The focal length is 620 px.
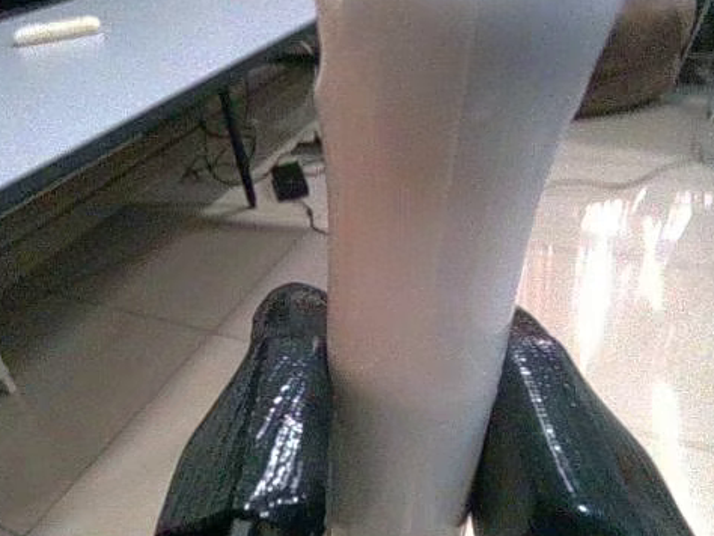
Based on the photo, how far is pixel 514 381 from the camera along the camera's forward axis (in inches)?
2.93

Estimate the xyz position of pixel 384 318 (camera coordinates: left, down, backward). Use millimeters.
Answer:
(-3, 5, -62)

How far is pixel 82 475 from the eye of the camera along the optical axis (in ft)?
3.278

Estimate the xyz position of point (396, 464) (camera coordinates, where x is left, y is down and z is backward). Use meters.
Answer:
(-0.005, 0.023, -0.073)

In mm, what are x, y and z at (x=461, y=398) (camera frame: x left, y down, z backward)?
(-12, 14, -68)

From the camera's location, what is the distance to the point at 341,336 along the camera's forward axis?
0.225ft

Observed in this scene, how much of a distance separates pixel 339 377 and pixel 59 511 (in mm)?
1053

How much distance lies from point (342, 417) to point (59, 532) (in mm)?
1023

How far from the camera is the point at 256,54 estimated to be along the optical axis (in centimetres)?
66.9

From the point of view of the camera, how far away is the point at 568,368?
0.076 m

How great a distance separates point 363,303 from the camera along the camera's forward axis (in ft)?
0.207

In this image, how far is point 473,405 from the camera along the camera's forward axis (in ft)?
0.229

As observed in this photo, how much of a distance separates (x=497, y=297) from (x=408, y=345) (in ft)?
0.034

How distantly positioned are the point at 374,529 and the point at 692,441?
104.5cm

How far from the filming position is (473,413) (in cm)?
7.1

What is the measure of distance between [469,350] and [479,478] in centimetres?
2.5

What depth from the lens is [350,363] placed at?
0.069 metres
